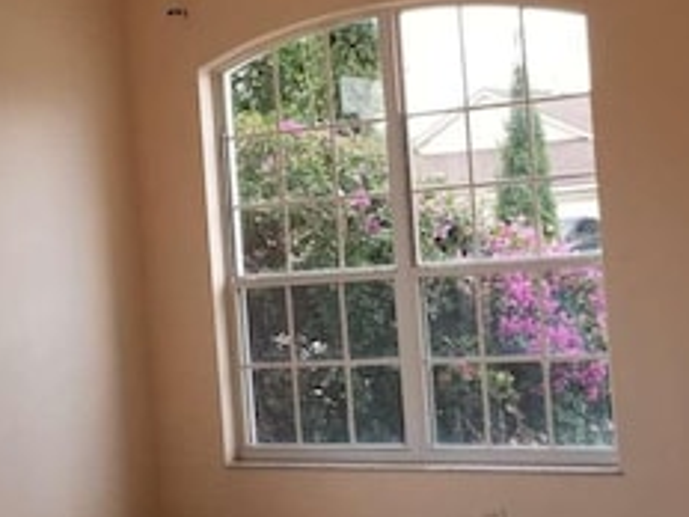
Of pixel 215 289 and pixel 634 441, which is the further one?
pixel 215 289

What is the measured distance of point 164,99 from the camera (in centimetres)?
611

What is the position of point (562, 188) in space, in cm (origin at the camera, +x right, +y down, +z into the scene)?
(83, -27, 532)

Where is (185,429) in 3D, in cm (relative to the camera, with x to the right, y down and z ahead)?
(-69, 75, 614)

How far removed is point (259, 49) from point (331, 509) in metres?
1.95

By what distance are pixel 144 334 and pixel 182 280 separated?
1.02ft

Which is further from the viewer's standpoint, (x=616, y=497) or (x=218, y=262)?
(x=218, y=262)

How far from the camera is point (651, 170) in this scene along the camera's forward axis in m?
5.02

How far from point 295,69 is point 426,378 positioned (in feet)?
4.64

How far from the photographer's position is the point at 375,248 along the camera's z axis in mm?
5753

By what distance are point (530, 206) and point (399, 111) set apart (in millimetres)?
674

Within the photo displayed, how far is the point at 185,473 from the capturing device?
614cm

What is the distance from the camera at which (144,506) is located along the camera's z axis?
6.15 m

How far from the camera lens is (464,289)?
5559 mm

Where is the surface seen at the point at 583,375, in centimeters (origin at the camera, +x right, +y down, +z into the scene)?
(91, 44, 532)

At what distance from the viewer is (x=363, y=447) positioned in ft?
19.0

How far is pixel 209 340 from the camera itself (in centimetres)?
606

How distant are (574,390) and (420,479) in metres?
0.73

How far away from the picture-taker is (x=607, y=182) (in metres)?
5.12

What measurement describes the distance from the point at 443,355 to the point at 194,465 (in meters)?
1.27
